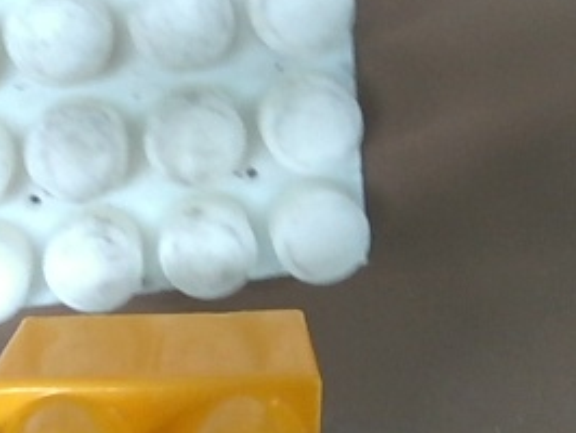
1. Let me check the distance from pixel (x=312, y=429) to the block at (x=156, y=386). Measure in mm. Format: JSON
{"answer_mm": 30}
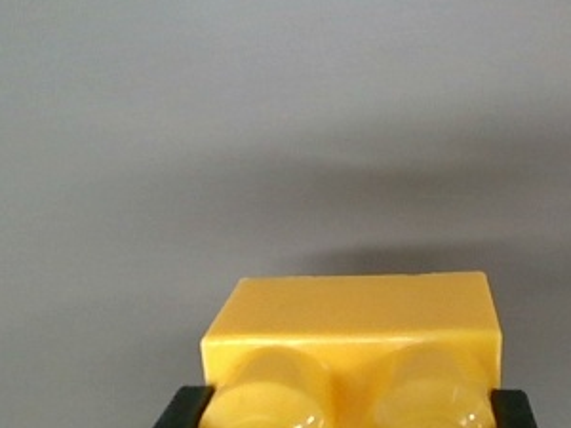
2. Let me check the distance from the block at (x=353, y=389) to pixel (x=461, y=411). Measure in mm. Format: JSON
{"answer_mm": 26}
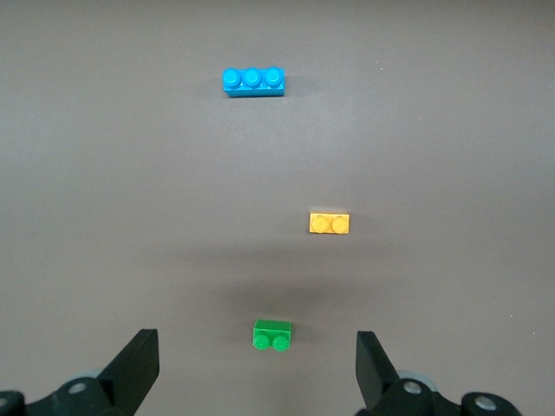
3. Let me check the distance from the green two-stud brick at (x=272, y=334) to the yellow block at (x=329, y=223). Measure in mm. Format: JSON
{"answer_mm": 210}
